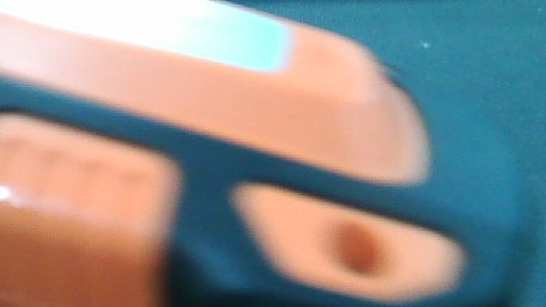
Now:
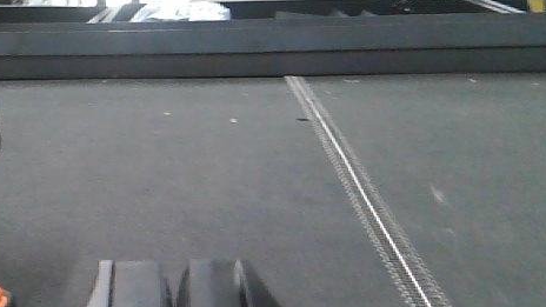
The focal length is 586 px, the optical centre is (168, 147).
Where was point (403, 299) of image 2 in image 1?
out of view
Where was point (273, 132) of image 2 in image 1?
out of view
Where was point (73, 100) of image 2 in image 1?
hidden
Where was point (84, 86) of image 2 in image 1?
[276, 7]
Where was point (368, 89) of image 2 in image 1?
out of view
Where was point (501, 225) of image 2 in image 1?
out of view
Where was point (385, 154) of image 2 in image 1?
out of view
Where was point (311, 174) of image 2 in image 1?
out of view
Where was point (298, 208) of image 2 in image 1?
out of view
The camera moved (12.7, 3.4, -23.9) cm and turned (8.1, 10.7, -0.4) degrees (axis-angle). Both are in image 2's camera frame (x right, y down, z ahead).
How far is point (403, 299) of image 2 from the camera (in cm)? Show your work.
Match in image 1: out of view, so can't triangulate
Depth by eye: about 40.4 cm
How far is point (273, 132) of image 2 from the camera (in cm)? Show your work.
Match in image 1: out of view, so can't triangulate
Depth by eye: about 71.1 cm
